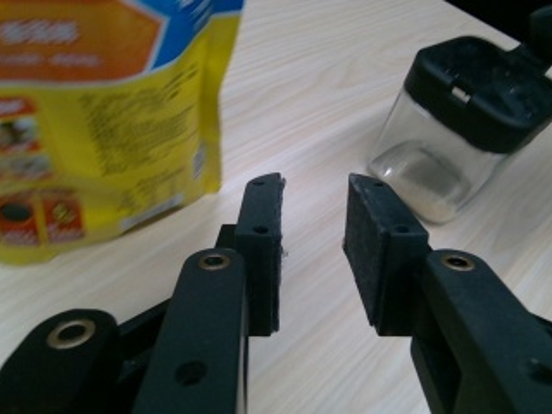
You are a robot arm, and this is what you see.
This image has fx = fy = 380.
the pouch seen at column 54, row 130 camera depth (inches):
5.2
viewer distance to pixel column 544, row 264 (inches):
9.4
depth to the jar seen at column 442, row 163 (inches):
8.4
